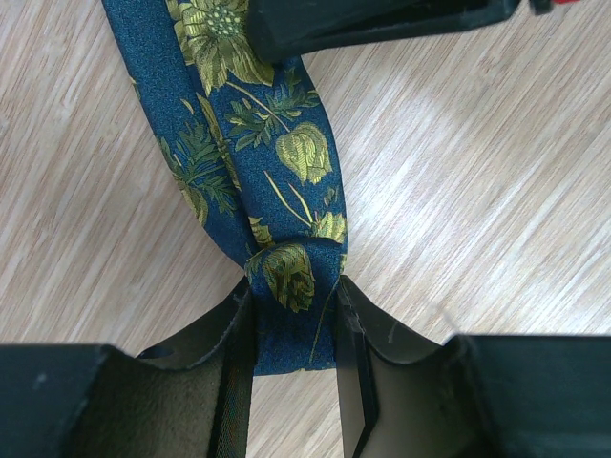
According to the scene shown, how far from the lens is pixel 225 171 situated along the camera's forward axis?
0.133 m

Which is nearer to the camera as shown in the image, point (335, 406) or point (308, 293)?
point (335, 406)

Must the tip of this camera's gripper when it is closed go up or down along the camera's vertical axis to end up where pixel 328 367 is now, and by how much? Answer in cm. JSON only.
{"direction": "down", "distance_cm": 3.3}

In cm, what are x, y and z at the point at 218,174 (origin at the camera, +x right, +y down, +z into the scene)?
(-3.1, -2.0, 13.3)

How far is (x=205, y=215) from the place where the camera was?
0.137 meters

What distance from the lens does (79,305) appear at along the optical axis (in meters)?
0.150

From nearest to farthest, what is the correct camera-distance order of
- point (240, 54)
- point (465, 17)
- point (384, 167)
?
1. point (465, 17)
2. point (240, 54)
3. point (384, 167)

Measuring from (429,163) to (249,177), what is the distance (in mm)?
69

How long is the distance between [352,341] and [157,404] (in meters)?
0.049

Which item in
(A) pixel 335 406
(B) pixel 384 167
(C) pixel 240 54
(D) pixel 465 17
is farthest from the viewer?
(B) pixel 384 167

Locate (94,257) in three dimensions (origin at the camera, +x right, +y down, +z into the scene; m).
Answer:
(-0.083, 0.010, 0.145)

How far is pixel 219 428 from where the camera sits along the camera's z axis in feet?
0.214

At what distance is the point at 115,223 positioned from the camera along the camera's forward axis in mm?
142

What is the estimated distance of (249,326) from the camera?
9.0 centimetres

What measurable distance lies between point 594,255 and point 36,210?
227 millimetres

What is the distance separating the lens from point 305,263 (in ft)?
0.406

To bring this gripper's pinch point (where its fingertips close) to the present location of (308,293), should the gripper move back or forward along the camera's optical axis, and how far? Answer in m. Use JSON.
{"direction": "back", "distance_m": 0.023}

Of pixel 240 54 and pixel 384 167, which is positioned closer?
pixel 240 54

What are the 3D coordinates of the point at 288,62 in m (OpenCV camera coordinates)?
(-0.006, -0.056, 0.123)

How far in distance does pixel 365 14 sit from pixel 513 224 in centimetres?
10.7

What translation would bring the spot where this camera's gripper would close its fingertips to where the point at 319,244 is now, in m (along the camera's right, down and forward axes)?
(0.008, -0.014, -0.024)

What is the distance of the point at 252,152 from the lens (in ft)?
0.410

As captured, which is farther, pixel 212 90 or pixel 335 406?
pixel 212 90

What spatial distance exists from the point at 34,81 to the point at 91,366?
0.136m

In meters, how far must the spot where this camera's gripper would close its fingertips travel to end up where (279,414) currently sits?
0.070

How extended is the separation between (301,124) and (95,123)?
0.241 feet

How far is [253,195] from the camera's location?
0.128 m
